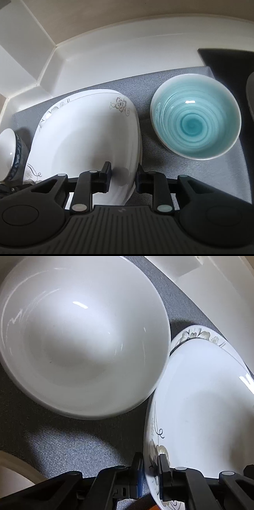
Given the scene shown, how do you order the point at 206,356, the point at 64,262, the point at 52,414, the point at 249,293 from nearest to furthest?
the point at 64,262 < the point at 52,414 < the point at 206,356 < the point at 249,293

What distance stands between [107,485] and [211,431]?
0.19 m

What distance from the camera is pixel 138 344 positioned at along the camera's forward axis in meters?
0.16

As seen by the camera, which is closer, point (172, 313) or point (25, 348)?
point (25, 348)

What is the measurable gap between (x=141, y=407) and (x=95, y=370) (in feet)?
0.19

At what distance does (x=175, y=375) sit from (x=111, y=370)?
7.0cm

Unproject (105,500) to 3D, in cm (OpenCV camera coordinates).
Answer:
(-0.9, 4.2, 6.8)

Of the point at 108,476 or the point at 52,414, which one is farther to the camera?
the point at 52,414

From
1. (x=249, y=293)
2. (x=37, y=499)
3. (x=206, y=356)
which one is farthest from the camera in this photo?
(x=249, y=293)

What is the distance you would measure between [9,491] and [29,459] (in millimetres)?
30

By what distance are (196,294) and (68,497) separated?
0.30 metres

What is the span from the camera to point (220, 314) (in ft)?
1.01

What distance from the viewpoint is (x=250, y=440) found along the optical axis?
260 millimetres

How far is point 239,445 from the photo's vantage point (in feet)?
0.83

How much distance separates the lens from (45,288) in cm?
12.8

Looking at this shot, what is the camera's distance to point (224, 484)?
77mm

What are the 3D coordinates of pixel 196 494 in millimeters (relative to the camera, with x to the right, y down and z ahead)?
(26, 42, 69)

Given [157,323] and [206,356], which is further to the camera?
[206,356]

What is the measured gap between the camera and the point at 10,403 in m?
0.14

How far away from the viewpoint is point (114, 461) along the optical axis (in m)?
0.18

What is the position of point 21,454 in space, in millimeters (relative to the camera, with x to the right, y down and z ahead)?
(-80, 50, 138)

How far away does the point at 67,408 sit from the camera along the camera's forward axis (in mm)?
109

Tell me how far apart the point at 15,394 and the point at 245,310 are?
415 mm
